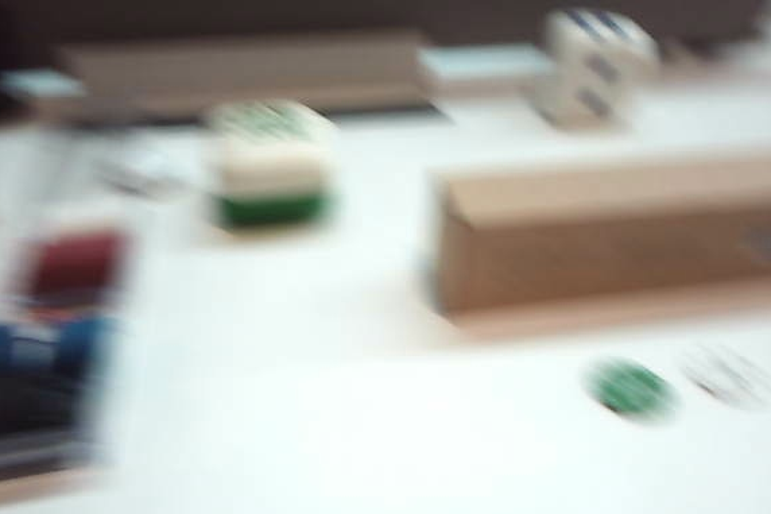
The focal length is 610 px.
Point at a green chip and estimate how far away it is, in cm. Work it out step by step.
Location: (627, 387)
Edges: (592, 388), (670, 388)
Apparent span = 670 − 592 = 78 px
Physical span ≈ 4.0 cm
Depth = focal length × physical span / apparent span = 610 × 4.0 / 78 = 31.3 cm
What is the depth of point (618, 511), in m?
0.260
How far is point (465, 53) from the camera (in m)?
0.692
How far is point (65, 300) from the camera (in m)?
0.347
